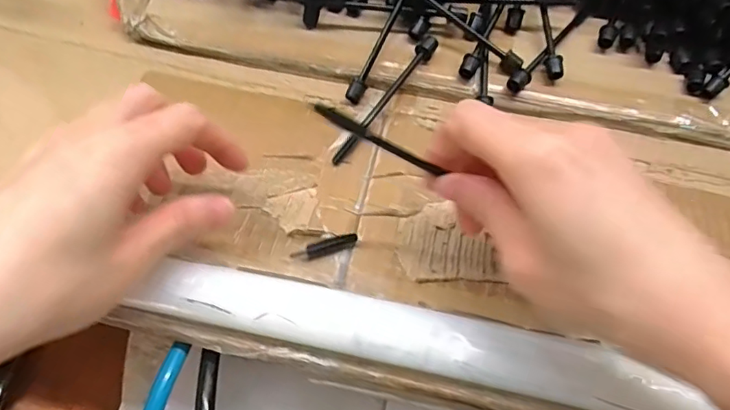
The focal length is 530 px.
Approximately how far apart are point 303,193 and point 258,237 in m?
0.034

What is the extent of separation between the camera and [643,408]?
0.714ft

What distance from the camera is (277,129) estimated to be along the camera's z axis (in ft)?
0.979

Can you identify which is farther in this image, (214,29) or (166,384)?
(214,29)

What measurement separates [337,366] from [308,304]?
2.9 cm

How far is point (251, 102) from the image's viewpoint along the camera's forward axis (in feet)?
1.021

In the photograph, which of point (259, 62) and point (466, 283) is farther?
point (259, 62)

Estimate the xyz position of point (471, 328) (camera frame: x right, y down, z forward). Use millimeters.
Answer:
(45, 52, 227)

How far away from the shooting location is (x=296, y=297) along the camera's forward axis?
227 mm

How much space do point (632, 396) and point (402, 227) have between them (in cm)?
12.3

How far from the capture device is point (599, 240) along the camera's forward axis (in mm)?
166

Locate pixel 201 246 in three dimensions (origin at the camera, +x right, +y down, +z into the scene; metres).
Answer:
(-0.077, 0.019, 0.251)

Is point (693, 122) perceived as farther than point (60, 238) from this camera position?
Yes

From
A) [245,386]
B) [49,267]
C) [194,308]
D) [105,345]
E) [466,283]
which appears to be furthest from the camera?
[105,345]

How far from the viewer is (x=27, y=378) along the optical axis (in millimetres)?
343

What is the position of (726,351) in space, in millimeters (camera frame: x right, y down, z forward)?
(103, 42, 152)

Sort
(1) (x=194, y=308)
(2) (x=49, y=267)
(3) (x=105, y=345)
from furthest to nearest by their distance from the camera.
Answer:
(3) (x=105, y=345) > (1) (x=194, y=308) > (2) (x=49, y=267)

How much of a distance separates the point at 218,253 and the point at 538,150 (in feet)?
0.501

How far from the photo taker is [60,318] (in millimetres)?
172

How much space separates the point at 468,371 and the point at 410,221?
81mm

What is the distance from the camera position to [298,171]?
28.3cm

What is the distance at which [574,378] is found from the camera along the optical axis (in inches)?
8.61

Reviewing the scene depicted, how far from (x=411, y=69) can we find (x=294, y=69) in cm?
7.1
